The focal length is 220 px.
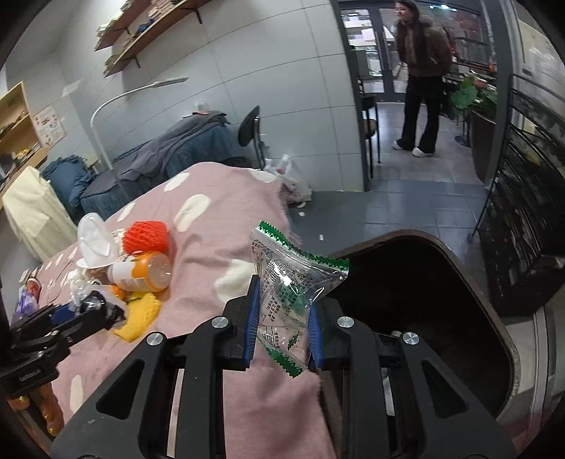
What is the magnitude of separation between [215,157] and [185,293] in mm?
1058

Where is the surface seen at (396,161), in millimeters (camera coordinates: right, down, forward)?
(1046, -618, 1749)

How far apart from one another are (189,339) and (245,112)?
1.394m

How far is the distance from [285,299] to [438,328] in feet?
1.112

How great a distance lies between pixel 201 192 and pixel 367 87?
415.9 centimetres

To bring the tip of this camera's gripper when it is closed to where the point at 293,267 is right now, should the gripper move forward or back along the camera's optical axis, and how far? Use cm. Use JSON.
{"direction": "back", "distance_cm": 2.8}

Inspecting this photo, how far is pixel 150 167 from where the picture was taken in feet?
2.624

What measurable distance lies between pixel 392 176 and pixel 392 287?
154.8 cm

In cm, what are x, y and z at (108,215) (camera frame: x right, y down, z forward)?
(-130.2, -10.1, 123.4)

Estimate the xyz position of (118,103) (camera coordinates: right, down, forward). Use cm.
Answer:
(-157.3, -119.5, 135.3)

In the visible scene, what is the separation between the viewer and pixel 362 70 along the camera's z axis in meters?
2.978

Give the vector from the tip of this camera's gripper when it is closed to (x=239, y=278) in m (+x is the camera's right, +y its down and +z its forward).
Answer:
(-0.045, 0.013, 0.079)

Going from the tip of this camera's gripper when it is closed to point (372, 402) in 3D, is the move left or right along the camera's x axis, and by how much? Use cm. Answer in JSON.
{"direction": "right", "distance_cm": 2.3}

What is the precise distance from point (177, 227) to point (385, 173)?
69.22 inches

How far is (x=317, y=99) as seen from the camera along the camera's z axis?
1.027m

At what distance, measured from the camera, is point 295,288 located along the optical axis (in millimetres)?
95

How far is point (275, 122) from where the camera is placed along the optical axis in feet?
3.968

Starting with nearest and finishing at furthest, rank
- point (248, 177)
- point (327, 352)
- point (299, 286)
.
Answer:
point (327, 352) → point (299, 286) → point (248, 177)

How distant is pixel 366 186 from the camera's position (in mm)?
1348

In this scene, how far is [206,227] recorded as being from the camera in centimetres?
28.3

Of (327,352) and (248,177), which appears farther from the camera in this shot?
(248,177)

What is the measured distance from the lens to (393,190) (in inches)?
52.87

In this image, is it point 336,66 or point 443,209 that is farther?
point 443,209

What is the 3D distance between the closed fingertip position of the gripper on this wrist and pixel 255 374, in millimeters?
88

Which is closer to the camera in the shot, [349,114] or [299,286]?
[299,286]

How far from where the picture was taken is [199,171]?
17.38 inches

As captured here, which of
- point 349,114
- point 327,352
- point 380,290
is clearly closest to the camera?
point 327,352
